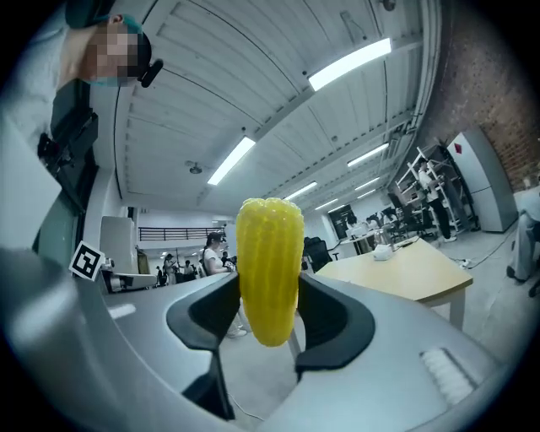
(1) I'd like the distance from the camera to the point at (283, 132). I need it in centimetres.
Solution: 200.3 centimetres
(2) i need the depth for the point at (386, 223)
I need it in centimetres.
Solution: 344.1 centimetres
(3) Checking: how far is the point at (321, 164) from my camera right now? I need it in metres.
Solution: 3.034 metres
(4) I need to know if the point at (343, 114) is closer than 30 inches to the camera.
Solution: Nope
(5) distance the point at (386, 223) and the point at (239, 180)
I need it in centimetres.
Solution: 484.3 centimetres
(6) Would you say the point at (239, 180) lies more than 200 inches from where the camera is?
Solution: Nope
